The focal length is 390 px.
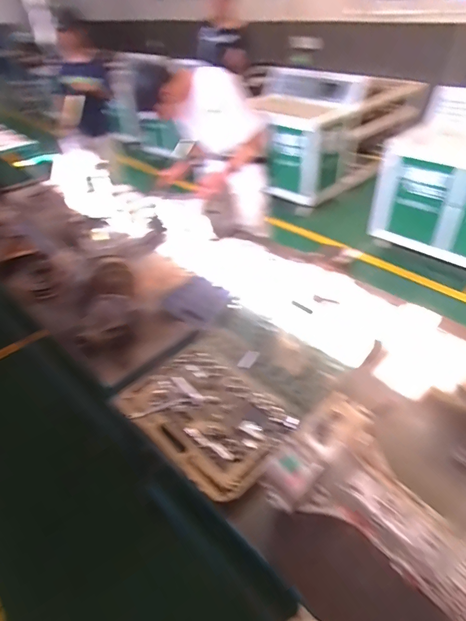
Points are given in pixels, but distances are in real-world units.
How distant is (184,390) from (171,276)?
78.7cm

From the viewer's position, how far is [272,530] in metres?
0.90

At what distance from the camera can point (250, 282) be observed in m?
1.93

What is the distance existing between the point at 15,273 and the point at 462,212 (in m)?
2.60

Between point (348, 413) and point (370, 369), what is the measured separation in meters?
0.52

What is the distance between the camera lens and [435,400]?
1.13 meters

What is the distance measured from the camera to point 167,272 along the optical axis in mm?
1848

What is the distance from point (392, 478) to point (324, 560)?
0.23 meters

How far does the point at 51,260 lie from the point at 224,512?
52.78 inches

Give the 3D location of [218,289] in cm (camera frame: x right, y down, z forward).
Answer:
(-6.0, -8.5, 159.2)

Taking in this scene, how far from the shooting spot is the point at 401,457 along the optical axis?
45.43 inches

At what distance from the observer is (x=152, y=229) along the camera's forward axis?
6.488ft

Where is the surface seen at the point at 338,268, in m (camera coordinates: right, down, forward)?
(0.366, -0.145, 1.363)

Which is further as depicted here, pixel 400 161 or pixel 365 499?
pixel 400 161

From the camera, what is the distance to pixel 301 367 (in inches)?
45.75

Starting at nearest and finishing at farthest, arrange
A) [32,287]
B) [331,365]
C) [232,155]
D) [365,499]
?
1. [365,499]
2. [331,365]
3. [32,287]
4. [232,155]

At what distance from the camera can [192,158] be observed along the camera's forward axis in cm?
219.6

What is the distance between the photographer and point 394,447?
116.3cm

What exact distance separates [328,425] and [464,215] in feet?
7.47

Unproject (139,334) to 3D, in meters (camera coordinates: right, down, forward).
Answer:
(-0.326, 0.084, 1.368)

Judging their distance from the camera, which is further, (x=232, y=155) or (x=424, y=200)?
(x=424, y=200)

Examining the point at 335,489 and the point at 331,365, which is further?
the point at 331,365

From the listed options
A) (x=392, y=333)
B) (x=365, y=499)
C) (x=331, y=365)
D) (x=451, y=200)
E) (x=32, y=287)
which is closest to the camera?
(x=365, y=499)
